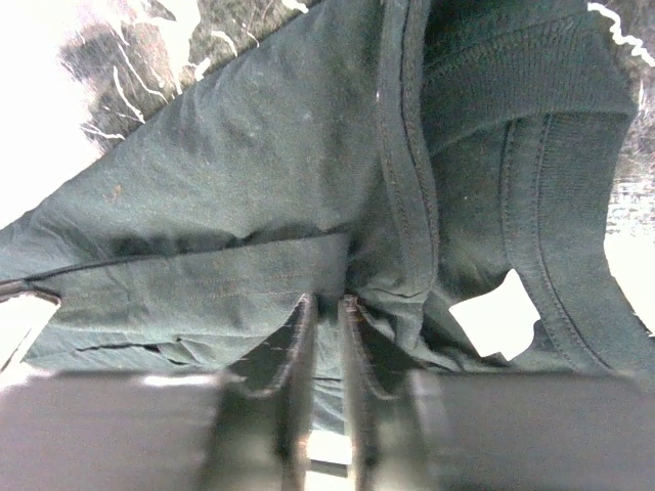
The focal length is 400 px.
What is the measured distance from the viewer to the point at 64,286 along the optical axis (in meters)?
0.214

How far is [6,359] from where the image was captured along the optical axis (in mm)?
197

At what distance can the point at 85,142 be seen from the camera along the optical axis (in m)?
0.193

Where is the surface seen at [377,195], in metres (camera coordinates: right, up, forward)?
(0.015, 0.017, 0.129)

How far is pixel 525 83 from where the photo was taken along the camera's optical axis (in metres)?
0.099

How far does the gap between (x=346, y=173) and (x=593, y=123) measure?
68 mm

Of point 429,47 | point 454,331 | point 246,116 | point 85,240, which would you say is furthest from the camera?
point 85,240

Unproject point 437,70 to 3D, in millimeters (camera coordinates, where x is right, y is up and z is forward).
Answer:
(29, 49, 109)

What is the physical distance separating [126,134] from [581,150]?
17.6cm

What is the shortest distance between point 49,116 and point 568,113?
21.6 cm

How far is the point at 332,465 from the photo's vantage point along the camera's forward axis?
40.0 centimetres

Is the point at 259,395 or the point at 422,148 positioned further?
the point at 422,148

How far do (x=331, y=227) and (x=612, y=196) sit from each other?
0.089 metres

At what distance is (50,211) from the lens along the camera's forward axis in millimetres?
219

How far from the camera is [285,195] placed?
0.143 meters

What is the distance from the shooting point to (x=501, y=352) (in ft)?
0.523

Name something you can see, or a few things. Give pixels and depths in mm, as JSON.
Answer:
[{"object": "small white neck label", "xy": [496, 318], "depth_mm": 151}]

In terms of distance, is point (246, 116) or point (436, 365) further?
point (436, 365)
